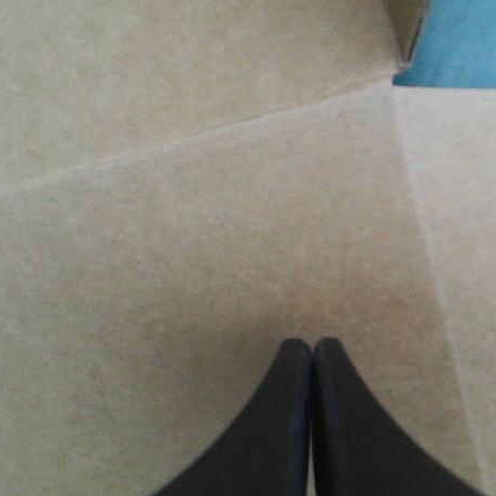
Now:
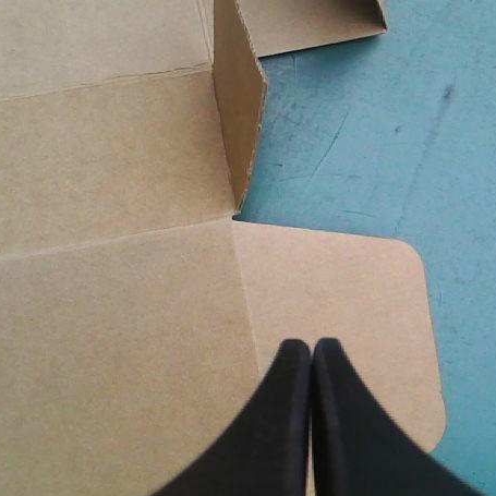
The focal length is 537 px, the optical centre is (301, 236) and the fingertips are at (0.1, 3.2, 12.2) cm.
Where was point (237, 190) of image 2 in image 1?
[400, 16]
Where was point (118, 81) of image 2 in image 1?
out of view
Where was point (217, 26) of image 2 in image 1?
out of view
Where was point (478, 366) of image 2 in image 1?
out of view
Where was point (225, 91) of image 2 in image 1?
out of view
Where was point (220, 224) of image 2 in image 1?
[368, 97]
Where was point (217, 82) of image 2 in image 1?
out of view
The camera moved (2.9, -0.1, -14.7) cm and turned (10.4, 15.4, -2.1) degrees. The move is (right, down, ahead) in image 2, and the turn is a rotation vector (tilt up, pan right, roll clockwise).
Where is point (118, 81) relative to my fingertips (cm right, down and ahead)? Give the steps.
Same point in image 1: out of view, so can't triangulate
Estimated depth ≈ 30.6 cm
Right of the camera = (x - centre x) × depth / focal length = (118 - 301) × 30.6 / 537 = -10.4 cm
Down from the camera = (y - centre y) × depth / focal length = (81 - 236) × 30.6 / 537 = -8.8 cm
Offset = (right, down, depth) - fingertips = (-10.4, -8.8, 30.6) - (0.1, 3.2, 12.2) = (-10.5, -12.0, 18.4) cm
Between the fingers? no
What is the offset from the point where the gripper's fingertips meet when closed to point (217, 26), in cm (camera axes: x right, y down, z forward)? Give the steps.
Same point in image 1: out of view, so can't triangulate
Estimated depth ≈ 27.1 cm
Right of the camera = (x - centre x) × depth / focal length = (217 - 301) × 27.1 / 537 = -4.2 cm
Down from the camera = (y - centre y) × depth / focal length = (26 - 236) × 27.1 / 537 = -10.6 cm
Offset = (right, down, depth) - fingertips = (-4.2, -10.6, 27.1) - (0.1, 3.2, 12.2) = (-4.3, -13.8, 14.9) cm
Between the fingers? no
